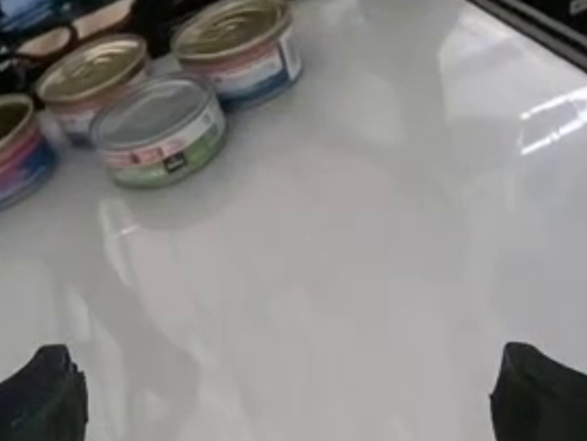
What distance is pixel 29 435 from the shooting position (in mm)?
77

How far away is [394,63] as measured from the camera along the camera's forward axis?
46.9 centimetres

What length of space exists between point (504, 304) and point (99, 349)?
0.190 meters

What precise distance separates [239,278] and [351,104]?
0.153m

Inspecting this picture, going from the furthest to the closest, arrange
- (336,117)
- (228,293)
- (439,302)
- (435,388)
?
(336,117)
(228,293)
(439,302)
(435,388)

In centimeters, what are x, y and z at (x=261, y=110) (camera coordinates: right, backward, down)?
(-2.3, -46.9, -7.2)

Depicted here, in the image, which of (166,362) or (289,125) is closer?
(166,362)

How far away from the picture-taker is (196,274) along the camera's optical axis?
1.187 ft

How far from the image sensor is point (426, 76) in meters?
0.444

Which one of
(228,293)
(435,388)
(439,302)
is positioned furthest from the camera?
(228,293)

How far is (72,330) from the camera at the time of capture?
354 mm

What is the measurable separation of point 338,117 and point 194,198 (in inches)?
4.05

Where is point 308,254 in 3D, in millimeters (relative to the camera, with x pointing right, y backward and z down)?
(6, -350, 17)

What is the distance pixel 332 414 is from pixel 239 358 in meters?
0.055

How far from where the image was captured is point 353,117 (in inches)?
17.07

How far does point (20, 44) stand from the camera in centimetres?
63.4

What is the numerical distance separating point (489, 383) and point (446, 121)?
0.180 metres

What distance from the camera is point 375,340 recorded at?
297 mm

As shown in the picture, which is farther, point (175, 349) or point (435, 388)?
point (175, 349)

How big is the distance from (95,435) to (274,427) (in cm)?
8.3

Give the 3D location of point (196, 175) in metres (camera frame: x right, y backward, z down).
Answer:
(-0.061, -0.434, -0.028)

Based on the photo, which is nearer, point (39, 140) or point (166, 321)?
point (166, 321)

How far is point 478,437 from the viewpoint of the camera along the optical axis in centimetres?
25.2
